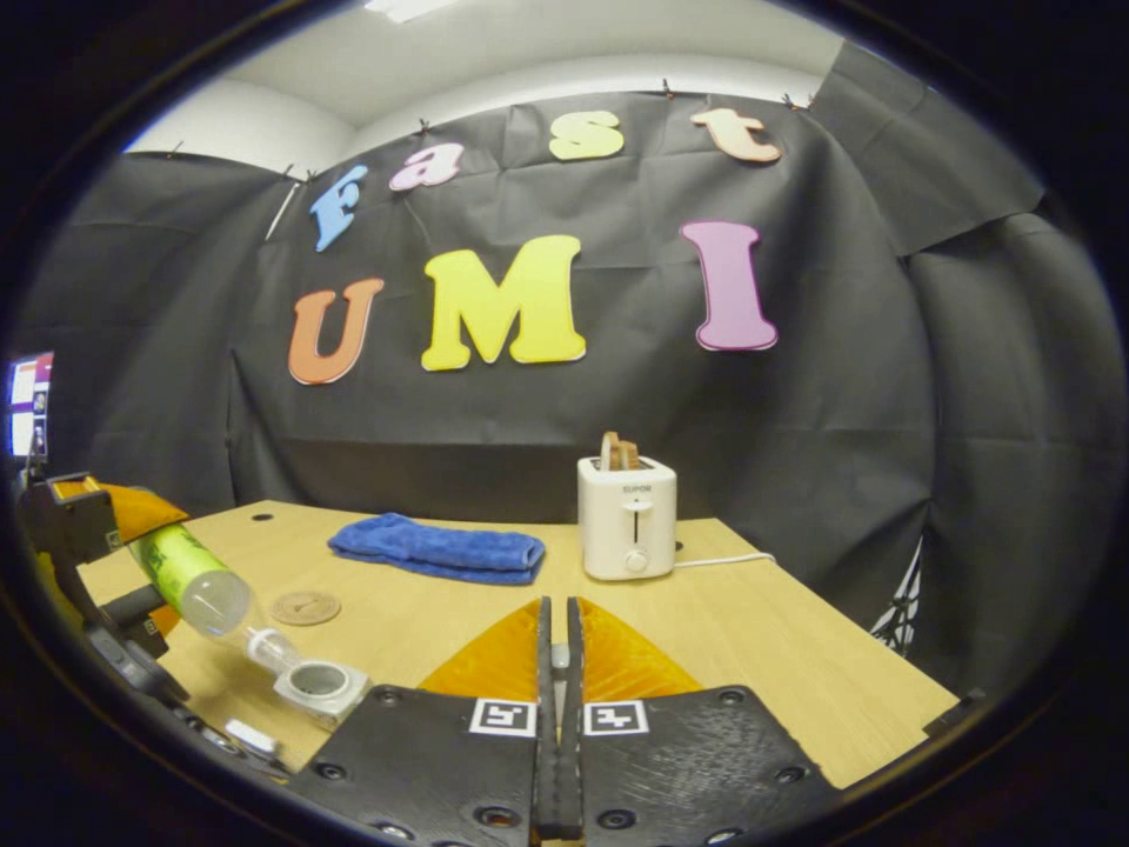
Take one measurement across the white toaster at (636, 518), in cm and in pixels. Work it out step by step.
Real size ≈ 12.8 cm
Edge pixels: (579, 518), (675, 518)
Size in the image = 675 − 579 = 96 px
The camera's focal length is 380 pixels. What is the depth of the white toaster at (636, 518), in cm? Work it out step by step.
Distance = focal length × real size / size in the image = 380 × 12.8 / 96 = 50.7 cm
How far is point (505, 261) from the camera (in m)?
0.756
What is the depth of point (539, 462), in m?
0.722
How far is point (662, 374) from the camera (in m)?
0.674
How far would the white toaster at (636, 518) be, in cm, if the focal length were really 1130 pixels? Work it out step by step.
Distance = focal length × real size / size in the image = 1130 × 12.8 / 96 = 150.7 cm
